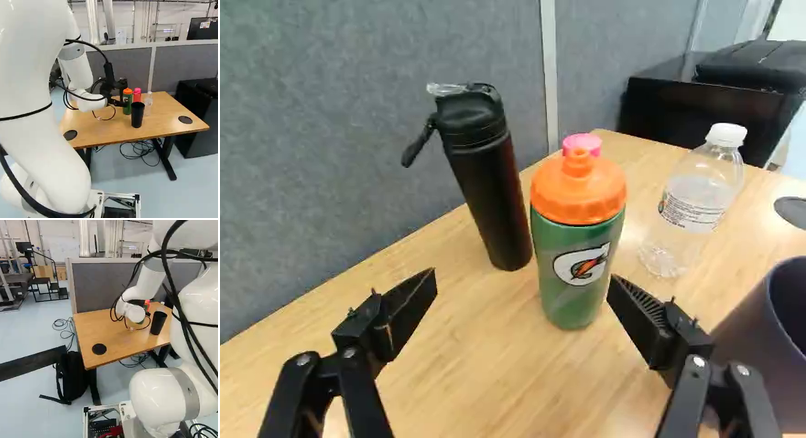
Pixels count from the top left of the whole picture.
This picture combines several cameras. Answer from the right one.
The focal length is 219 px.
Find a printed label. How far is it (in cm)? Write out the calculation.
Location: (689, 215)
Opposite edges: (685, 229), (692, 204)
Apparent span = √((692 - 685)² + (229 - 204)²) = 26 px
Real span ≈ 3.0 cm
Depth = focal length · real span / apparent span = 219 · 3.0 / 26 = 25.3 cm
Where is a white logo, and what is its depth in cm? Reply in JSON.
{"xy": [581, 265], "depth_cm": 17.4}
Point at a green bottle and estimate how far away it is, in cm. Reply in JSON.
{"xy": [573, 306], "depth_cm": 22.9}
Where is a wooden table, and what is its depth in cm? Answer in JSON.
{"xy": [468, 365], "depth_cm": 26.3}
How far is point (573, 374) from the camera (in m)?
0.24
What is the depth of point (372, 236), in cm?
42.9
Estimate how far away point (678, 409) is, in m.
0.08
